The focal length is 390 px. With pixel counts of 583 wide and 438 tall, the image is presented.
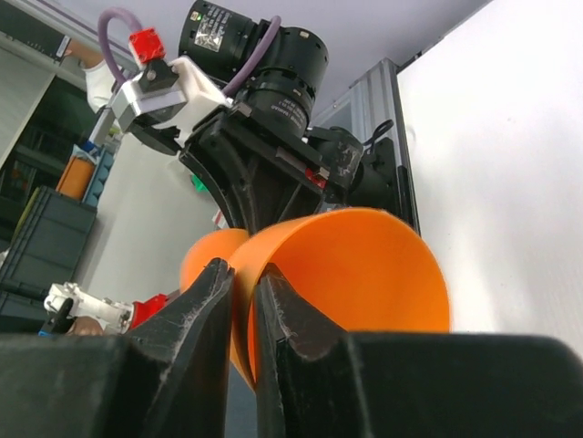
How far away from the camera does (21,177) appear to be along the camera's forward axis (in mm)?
2525

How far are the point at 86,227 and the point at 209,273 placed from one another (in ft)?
7.324

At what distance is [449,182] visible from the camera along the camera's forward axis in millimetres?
520

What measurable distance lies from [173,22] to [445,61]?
0.456m

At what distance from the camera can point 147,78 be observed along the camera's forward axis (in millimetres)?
247

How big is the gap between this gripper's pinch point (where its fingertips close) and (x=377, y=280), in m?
0.059

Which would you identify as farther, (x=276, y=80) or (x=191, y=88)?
(x=276, y=80)

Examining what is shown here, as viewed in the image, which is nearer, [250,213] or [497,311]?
[250,213]

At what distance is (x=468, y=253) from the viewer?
0.461 meters

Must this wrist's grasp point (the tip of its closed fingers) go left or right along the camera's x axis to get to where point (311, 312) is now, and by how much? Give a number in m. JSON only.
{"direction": "right", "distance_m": 0.022}

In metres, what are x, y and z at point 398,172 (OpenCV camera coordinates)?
(0.152, -0.067, 0.585)

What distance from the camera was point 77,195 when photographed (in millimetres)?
2344

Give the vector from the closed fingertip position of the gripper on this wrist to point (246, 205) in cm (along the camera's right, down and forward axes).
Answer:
(-1.5, -2.7, 13.0)

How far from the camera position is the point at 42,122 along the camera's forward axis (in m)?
2.717

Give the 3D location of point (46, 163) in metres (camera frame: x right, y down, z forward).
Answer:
(-1.772, -0.399, 2.652)

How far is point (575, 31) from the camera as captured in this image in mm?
469

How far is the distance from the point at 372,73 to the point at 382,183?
0.930 feet

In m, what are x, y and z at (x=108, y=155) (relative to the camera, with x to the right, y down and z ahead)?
(-1.193, -0.414, 2.448)

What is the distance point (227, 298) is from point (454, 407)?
0.271ft

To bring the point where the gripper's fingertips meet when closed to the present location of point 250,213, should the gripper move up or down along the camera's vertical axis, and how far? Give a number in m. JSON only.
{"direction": "up", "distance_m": 0.022}

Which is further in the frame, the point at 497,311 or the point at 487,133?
the point at 487,133

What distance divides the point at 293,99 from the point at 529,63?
0.352 meters

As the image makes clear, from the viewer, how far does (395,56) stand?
2.382 feet

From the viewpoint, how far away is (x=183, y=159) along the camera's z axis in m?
0.298

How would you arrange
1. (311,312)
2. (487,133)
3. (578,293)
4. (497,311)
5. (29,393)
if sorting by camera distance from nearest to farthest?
(29,393) < (311,312) < (578,293) < (497,311) < (487,133)

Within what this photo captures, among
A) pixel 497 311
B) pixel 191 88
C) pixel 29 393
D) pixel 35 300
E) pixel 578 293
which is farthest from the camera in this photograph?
pixel 35 300

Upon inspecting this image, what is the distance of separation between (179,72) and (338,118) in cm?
55.8
